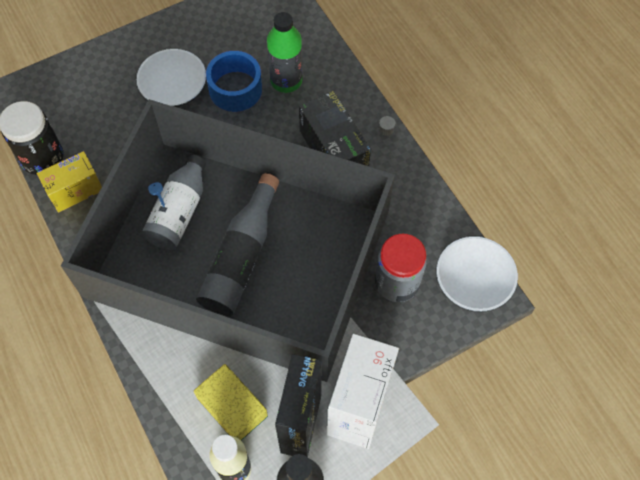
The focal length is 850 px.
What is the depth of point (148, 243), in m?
1.336
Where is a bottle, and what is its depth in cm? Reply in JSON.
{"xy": [177, 205], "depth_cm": 130.2}
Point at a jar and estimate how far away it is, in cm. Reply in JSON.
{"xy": [30, 137], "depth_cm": 129.5}
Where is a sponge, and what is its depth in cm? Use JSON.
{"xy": [231, 403], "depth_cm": 119.1}
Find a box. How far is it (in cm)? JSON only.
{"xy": [70, 181], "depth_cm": 132.0}
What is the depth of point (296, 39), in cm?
136.2
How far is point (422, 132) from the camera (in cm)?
215.7
